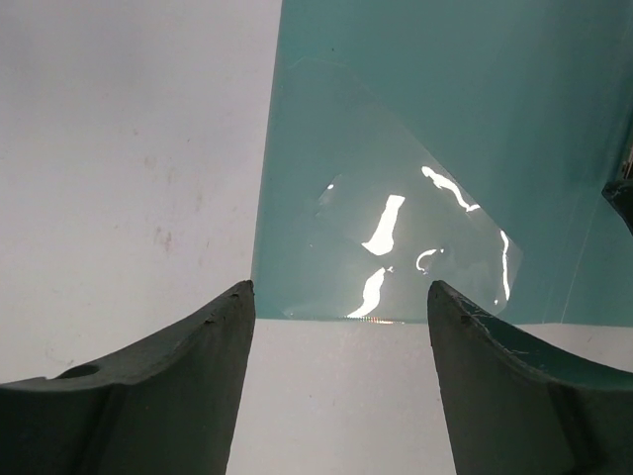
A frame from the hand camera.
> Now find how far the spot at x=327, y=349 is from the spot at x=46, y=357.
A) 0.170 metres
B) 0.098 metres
A
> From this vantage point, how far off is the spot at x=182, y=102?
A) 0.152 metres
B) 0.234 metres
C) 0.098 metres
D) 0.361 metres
B
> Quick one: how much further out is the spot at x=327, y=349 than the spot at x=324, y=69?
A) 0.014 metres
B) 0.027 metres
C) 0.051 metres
C
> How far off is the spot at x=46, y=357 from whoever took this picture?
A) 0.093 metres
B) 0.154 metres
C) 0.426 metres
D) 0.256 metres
D
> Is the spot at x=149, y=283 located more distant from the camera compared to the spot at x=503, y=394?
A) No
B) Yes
B
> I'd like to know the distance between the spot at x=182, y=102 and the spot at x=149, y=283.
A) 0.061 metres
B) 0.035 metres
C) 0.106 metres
C
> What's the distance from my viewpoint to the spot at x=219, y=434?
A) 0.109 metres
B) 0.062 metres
A
